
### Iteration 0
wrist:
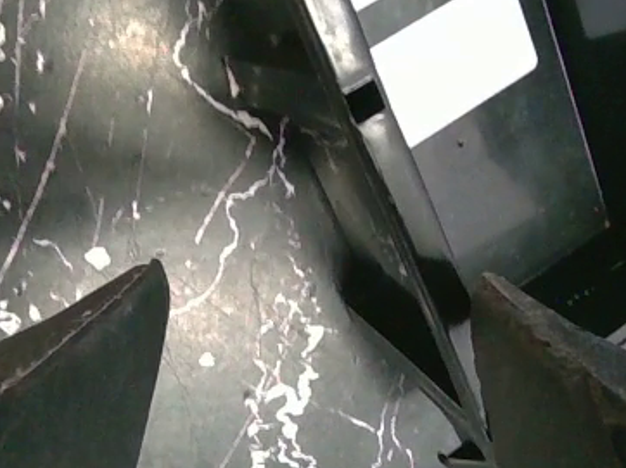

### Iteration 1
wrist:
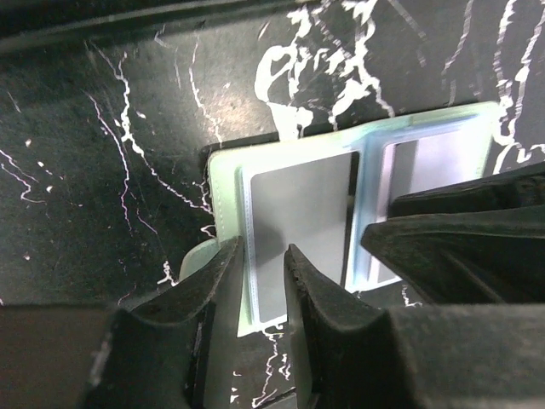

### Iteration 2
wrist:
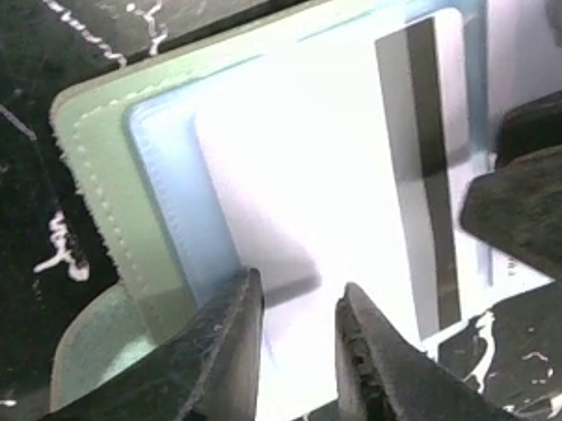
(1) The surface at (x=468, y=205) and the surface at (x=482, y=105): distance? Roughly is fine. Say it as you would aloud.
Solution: one inch
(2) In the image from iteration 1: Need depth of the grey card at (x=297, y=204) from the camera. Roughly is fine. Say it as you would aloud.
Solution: six inches
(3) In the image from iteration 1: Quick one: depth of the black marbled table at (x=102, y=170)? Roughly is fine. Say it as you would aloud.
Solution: five inches
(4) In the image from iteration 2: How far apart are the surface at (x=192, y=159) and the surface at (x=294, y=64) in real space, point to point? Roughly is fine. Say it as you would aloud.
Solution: one inch
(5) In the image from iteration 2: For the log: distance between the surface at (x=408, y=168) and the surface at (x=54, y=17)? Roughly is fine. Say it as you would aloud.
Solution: three inches
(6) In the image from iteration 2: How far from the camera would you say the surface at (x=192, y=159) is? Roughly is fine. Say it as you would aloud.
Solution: five inches
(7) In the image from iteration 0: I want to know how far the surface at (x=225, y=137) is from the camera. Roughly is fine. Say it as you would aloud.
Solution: eight inches
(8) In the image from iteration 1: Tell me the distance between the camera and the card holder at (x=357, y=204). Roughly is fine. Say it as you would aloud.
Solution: six inches
